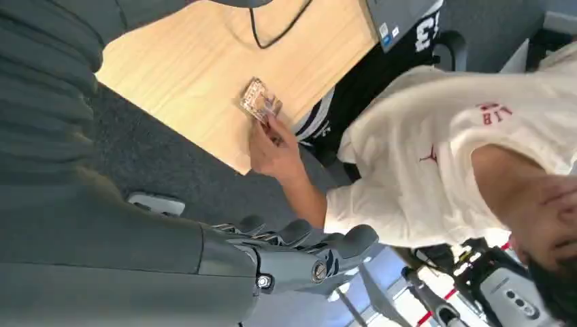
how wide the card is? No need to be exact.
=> approximately 5 centimeters
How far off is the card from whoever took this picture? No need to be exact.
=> approximately 51 centimeters
